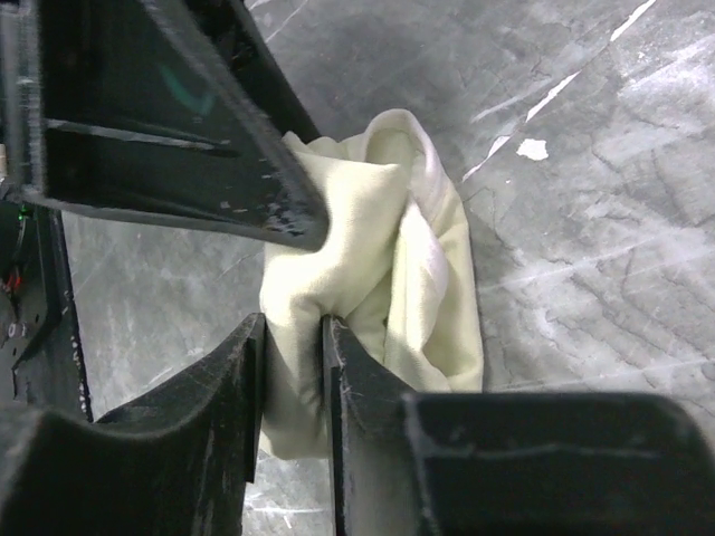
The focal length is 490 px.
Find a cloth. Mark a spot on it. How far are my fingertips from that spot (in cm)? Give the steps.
Where the fingertips would meet: at (298, 326), depth ~ 14.9 cm
Cloth: at (385, 278), depth ~ 14.3 cm
Forward = object depth - fingertip depth = 14.3 - 14.9 = -0.6 cm
Right of the fingertips ~ 2.6 cm
Down from the fingertips ~ -1.5 cm
Total distance = sqrt(forward**2 + right**2 + down**2) = sqrt((-0.6)**2 + 2.6**2 + (-1.5)**2) = 3.1 cm
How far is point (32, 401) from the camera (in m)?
0.32
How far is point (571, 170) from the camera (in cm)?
12.9
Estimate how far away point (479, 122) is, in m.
0.15
